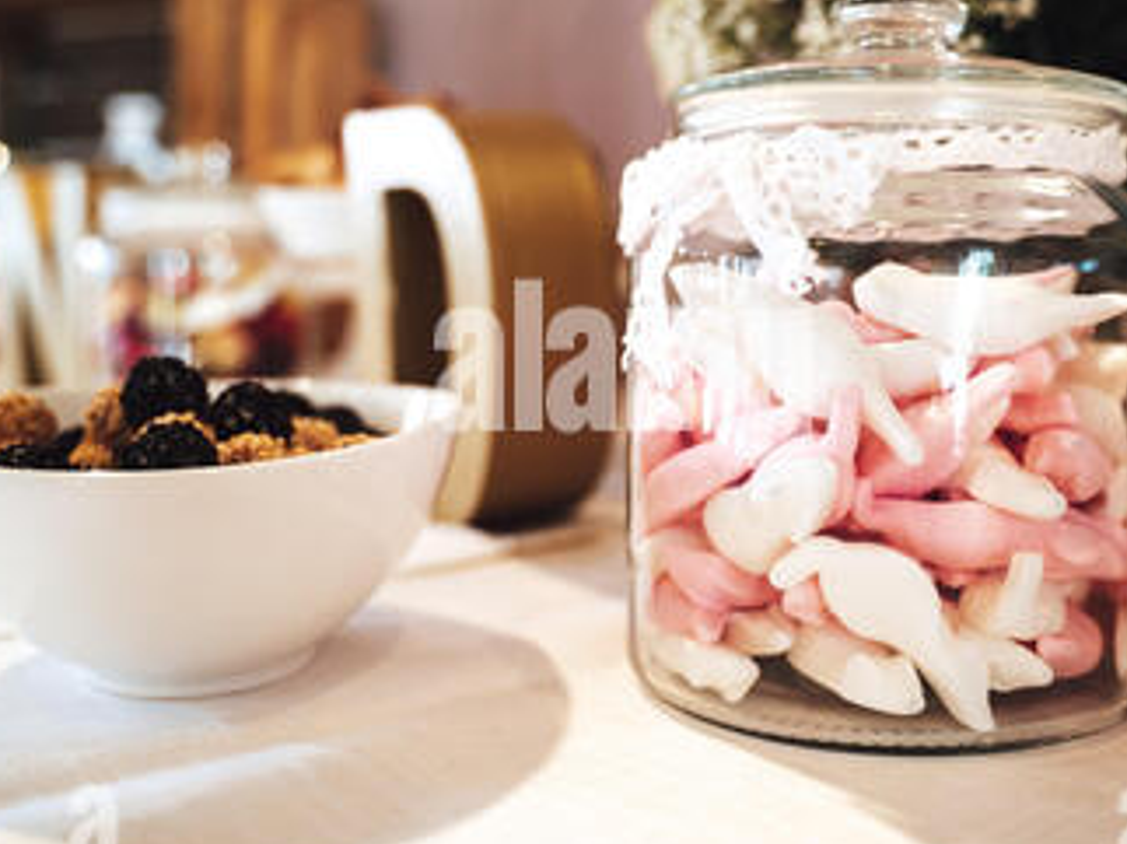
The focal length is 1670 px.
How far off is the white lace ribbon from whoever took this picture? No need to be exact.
44 centimeters
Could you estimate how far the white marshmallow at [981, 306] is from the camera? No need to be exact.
43 centimeters
